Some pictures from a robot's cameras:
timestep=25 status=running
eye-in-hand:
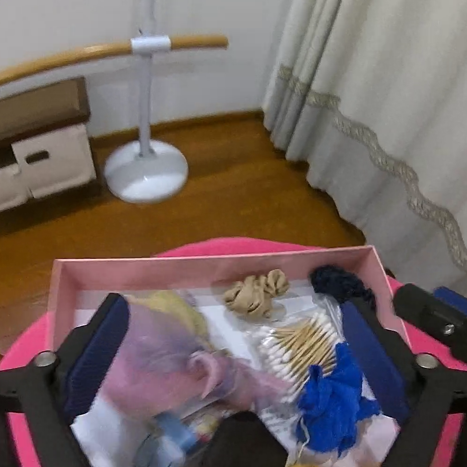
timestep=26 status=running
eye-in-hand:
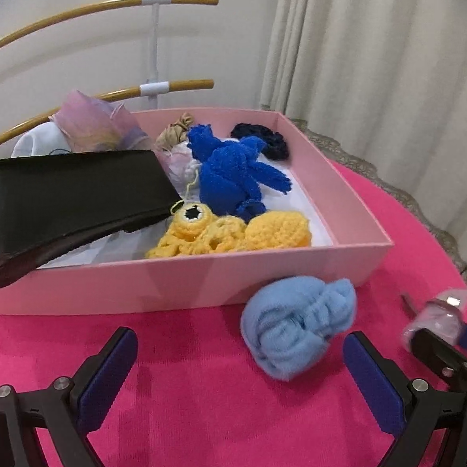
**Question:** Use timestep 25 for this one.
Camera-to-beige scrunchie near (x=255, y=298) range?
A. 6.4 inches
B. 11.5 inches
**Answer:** B.

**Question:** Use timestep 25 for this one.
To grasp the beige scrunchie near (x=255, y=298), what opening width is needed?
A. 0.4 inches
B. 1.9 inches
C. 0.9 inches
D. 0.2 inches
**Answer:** B.

